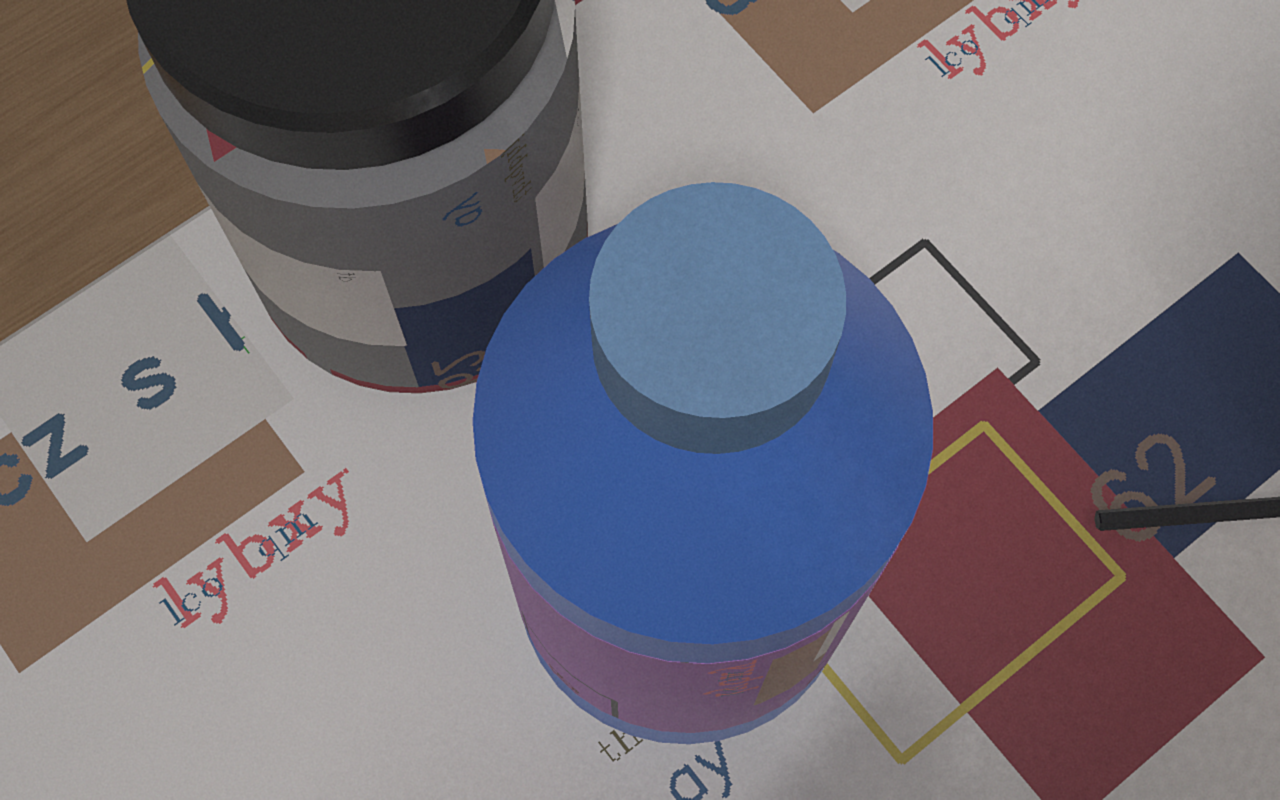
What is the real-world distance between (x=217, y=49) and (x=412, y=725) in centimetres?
13.5

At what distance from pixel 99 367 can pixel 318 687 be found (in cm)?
8.2

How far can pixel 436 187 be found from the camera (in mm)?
243

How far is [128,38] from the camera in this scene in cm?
110.4

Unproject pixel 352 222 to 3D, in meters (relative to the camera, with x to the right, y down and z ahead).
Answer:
(-0.045, -0.028, 0.247)

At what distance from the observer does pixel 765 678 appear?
246 mm

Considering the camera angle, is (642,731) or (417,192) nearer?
(417,192)

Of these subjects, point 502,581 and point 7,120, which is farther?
point 7,120

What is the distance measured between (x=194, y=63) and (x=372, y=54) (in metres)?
0.026

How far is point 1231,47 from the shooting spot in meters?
0.354

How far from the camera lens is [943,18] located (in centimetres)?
35.6

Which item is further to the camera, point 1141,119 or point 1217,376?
point 1141,119

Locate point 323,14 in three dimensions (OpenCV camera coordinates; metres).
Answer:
(-0.046, -0.056, 0.231)

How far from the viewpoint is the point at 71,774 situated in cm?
29.8

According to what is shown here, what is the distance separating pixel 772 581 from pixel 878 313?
42 mm

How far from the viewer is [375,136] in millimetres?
229

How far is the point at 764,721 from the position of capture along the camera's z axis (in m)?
0.298
